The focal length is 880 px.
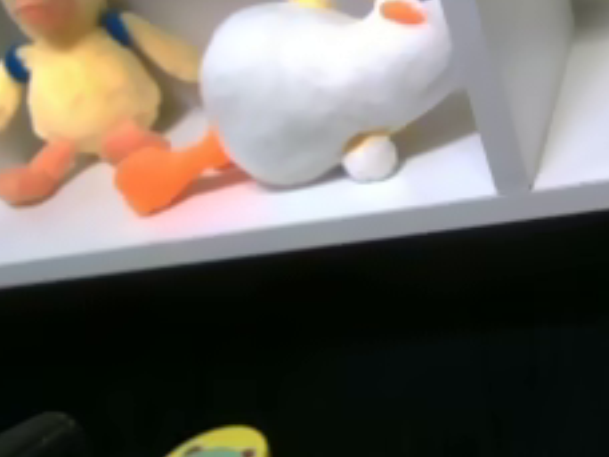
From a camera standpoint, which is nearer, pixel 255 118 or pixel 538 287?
pixel 255 118

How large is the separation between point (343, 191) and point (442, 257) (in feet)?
0.38

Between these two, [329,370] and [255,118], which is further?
[329,370]

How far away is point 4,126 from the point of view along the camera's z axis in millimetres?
520

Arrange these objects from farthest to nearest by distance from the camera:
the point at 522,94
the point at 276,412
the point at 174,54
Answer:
the point at 174,54 → the point at 276,412 → the point at 522,94

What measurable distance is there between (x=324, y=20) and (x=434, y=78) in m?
0.05

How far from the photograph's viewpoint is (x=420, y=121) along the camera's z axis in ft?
1.30

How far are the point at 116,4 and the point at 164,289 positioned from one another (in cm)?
16.6

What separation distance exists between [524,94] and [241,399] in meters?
0.20

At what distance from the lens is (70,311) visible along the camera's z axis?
0.57 meters

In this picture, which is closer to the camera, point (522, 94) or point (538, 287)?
point (522, 94)

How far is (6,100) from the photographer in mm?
511

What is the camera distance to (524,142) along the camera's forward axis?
313mm

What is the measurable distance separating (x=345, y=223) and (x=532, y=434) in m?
0.11

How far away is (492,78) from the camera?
0.30 meters

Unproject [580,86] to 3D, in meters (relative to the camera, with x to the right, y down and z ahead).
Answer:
(0.122, -0.063, 0.371)

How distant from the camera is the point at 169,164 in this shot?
1.373 feet

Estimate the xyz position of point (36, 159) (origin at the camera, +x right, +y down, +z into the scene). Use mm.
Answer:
(-132, -37, 488)

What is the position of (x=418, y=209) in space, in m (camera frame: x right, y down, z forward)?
(0.044, -0.007, 0.334)

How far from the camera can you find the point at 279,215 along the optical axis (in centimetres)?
36.9

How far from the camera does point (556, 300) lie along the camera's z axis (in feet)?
1.29

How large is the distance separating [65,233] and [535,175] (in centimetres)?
22.5

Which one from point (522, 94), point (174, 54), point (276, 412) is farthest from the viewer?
point (174, 54)
